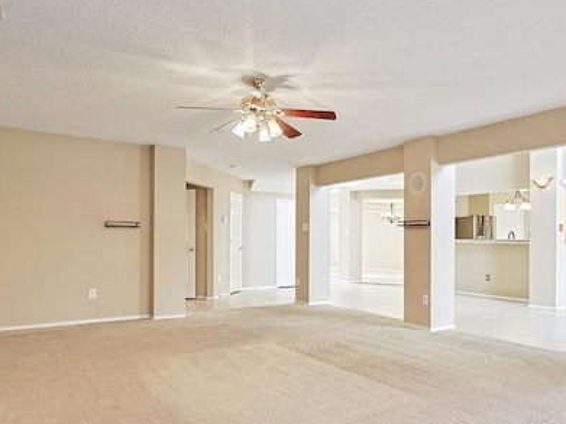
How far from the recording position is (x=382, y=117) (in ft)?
15.1

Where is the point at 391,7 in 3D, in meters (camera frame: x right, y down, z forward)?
(0.61, -1.14, 2.44)

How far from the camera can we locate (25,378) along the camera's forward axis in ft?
11.3

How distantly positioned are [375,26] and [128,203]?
14.9 ft

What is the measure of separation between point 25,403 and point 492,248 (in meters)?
7.71

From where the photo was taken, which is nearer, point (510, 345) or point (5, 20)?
point (5, 20)

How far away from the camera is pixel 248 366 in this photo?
3661mm

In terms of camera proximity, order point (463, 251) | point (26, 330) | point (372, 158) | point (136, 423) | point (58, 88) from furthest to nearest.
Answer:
point (463, 251) > point (372, 158) > point (26, 330) > point (58, 88) > point (136, 423)

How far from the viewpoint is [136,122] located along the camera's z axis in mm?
5060

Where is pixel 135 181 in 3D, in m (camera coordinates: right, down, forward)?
(-2.04, -0.41, 6.23)

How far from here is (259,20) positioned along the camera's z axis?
265 centimetres

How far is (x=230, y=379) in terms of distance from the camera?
10.9 ft

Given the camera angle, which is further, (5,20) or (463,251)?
(463,251)

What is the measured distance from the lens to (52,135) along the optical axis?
5.72 m

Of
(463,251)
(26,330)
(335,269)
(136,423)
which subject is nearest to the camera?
(136,423)

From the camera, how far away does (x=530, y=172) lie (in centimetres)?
705

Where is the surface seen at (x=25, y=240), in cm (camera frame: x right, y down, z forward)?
(-313, 37, 550)

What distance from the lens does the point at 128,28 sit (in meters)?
2.81

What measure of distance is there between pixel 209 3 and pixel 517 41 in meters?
1.95

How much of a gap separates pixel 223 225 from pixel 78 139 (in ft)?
10.9

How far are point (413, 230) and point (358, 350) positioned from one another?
6.73 ft

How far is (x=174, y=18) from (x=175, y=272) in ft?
13.8

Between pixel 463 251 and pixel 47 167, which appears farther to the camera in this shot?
pixel 463 251
